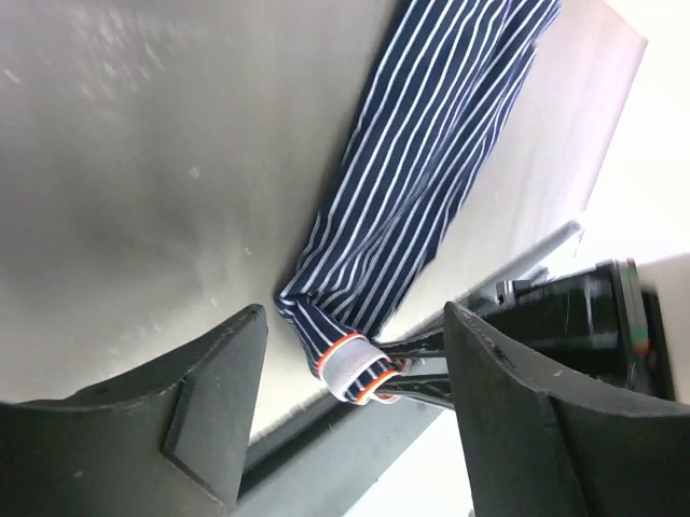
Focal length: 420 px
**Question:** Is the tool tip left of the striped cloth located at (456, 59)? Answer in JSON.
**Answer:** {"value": true}

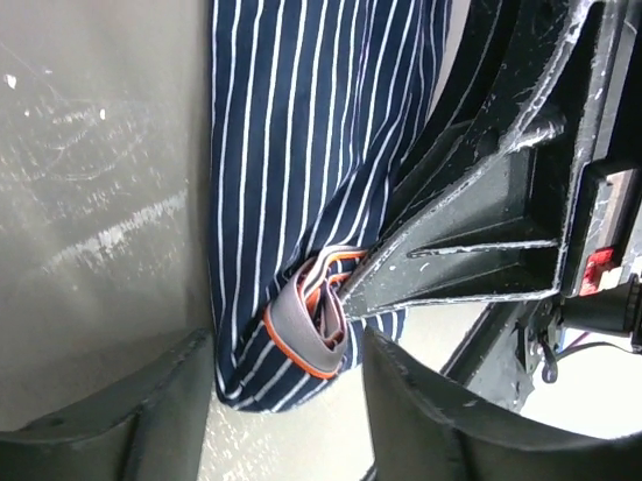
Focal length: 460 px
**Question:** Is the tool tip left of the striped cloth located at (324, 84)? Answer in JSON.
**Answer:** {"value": true}

